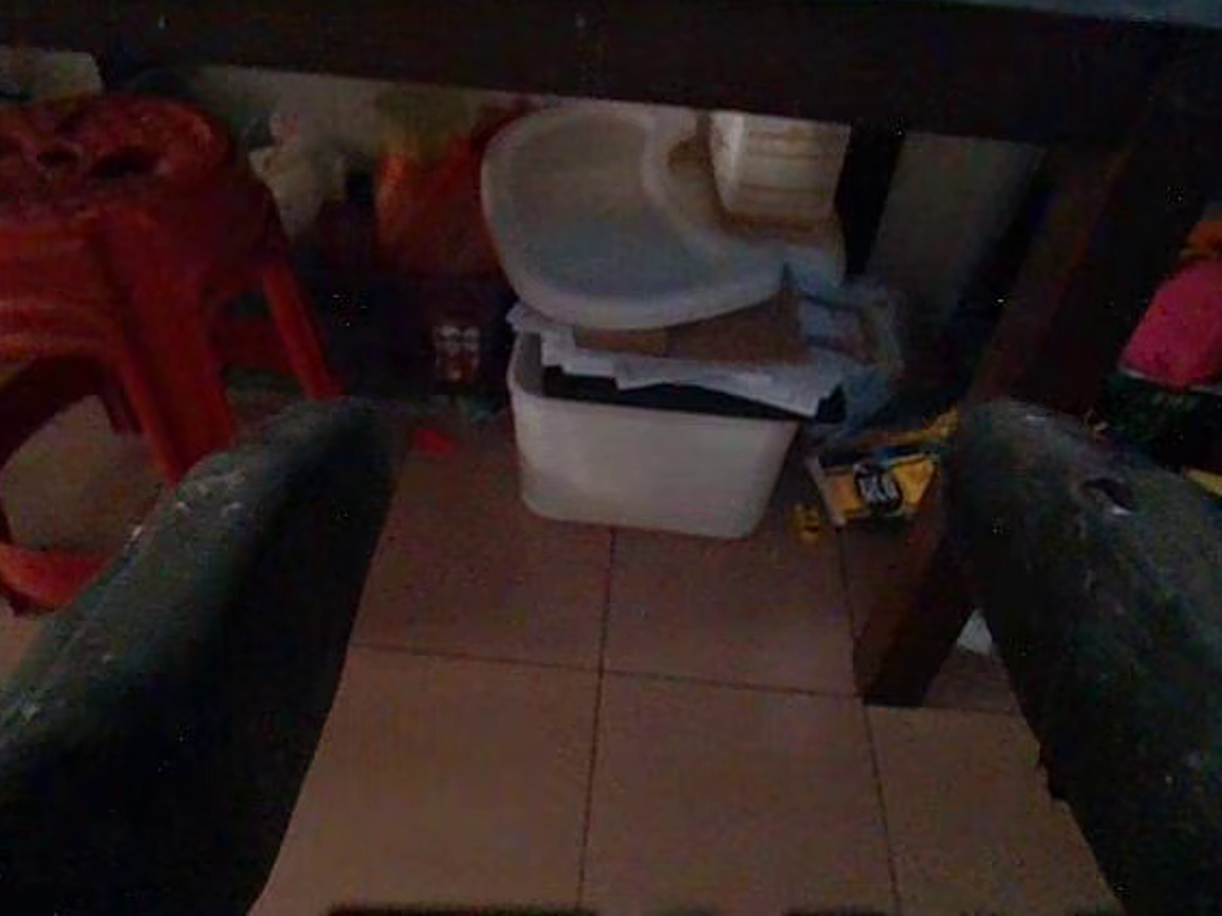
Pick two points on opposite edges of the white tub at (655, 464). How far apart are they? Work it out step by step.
True span ≈ 29.1 cm
Endpoints: (514, 418), (766, 500)
Apparent span = √((766 − 514)² + (500 − 418)²) = 265 px
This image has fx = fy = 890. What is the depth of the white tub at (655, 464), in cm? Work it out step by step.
Distance = focal length × true span ÷ apparent span = 890 × 29.1 ÷ 265 = 97.7 cm
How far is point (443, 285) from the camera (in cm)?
107.0
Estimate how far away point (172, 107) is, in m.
0.784
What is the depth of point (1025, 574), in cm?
8.4
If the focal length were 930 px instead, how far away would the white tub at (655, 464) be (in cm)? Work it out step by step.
Distance = focal length × true span ÷ apparent span = 930 × 29.1 ÷ 265 = 102.1 cm
